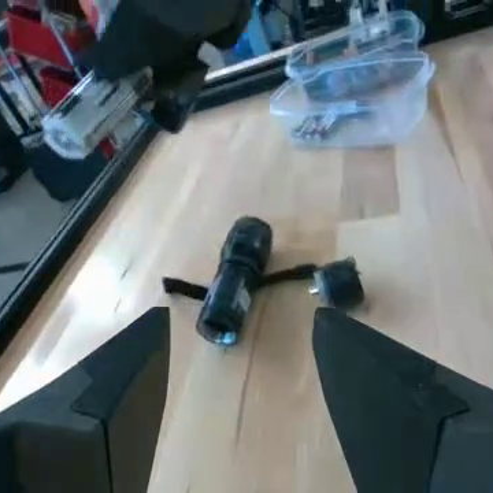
Q1. Depth estimate for the flashlight near (233,278), please. In mm, please.
A1. 276 mm

Q2. aligned with the flashlight near (233,278) within 30 mm?
A2. nope

